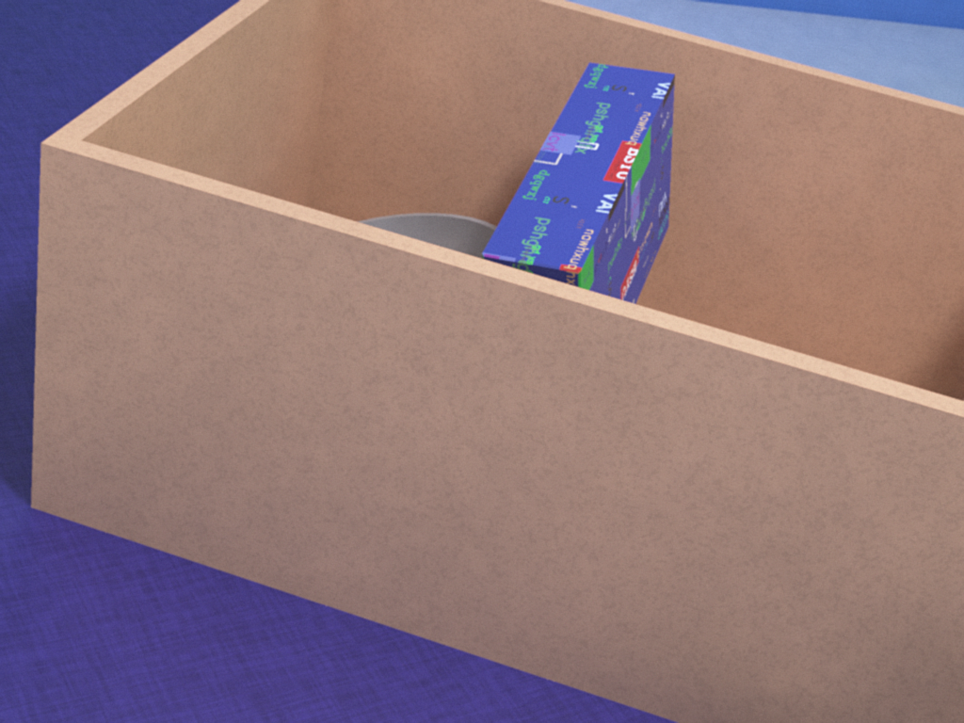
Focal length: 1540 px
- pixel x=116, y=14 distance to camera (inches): 44
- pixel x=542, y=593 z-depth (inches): 24
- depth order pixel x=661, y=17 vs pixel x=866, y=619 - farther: pixel x=661, y=17
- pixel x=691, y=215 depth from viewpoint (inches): 32
